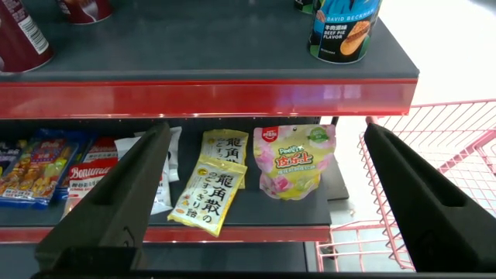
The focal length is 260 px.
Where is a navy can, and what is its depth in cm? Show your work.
Position in the image: (345, 18)
Opposite edges: (312, 24), (371, 33)
Size in the image = √((371 - 312)² + (33 - 24)²) = 60 px
Real size ≈ 6.1 cm
Depth = focal length × real size / size in the image = 260 × 6.1 / 60 = 26.4 cm
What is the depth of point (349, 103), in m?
0.281
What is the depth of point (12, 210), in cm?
63.0
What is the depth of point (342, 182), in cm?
129.4
